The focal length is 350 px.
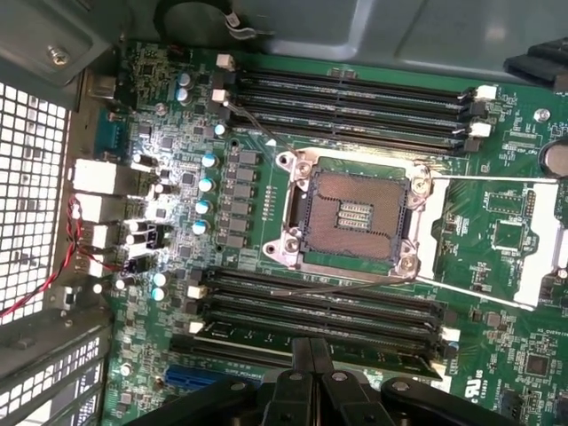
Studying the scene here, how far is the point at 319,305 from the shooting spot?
21.4 centimetres

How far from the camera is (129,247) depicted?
0.227 metres

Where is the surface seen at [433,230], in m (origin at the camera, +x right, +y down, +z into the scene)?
(0.087, 0.008, 0.201)

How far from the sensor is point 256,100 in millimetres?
214

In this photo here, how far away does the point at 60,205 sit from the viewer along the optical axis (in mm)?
192

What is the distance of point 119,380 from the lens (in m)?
0.229

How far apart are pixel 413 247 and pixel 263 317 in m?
0.101

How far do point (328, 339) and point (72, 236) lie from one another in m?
0.166

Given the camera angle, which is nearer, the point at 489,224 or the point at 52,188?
the point at 52,188

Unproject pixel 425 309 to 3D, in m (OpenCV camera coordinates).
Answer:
(0.085, 0.055, 0.207)

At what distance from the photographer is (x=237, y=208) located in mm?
214

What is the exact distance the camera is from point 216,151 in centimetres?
22.0

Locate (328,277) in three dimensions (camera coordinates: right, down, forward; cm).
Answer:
(2.8, 3.7, 21.6)

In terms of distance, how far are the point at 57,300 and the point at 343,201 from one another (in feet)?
0.581

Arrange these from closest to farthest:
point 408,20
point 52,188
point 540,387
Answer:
point 408,20 → point 52,188 → point 540,387

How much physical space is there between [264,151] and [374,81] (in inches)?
3.09

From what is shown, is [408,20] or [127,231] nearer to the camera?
[408,20]

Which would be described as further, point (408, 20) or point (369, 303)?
point (369, 303)

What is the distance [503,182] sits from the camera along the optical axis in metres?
0.207

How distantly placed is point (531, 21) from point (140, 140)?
8.48 inches

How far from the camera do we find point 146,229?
0.737 ft

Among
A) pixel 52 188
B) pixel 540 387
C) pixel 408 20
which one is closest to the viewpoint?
pixel 408 20

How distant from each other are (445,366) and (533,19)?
186mm
